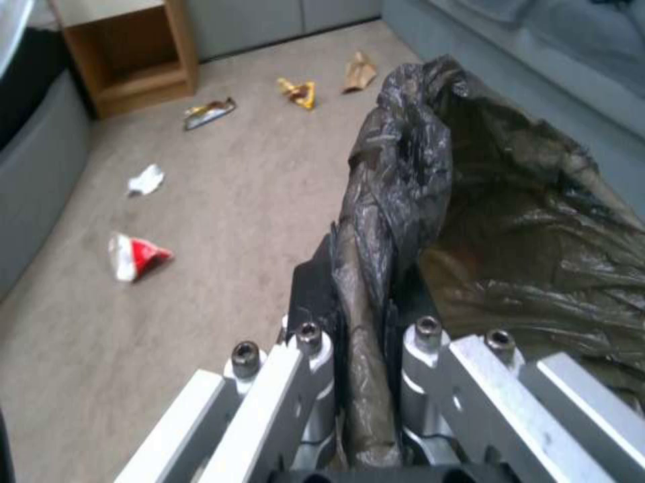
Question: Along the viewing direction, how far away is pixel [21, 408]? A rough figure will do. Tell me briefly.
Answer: Somewhere near 600 millimetres.

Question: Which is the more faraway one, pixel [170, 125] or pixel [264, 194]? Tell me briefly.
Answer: The farther one is pixel [170, 125].

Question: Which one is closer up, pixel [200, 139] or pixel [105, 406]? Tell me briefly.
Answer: pixel [105, 406]

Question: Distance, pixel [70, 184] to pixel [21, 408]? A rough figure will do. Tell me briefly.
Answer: It's about 630 millimetres.

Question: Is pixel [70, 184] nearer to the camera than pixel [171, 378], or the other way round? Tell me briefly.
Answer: Pixel [171, 378], by the look of it.

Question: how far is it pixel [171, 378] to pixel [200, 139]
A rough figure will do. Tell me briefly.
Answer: It comes to 747 millimetres.

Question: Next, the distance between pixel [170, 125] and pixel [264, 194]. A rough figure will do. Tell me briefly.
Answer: It comes to 587 millimetres.

